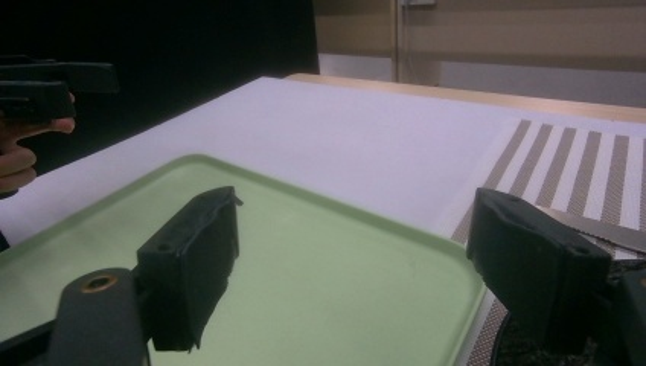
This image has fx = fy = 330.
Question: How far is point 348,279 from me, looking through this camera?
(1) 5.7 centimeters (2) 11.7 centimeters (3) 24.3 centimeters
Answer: 3

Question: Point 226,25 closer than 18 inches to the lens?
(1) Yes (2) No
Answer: 2

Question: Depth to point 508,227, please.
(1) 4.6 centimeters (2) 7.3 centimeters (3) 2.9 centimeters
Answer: 2

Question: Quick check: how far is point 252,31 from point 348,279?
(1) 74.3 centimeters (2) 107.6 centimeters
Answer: 2

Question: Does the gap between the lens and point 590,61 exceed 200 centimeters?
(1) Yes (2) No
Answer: 2

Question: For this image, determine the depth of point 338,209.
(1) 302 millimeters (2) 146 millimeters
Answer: 1

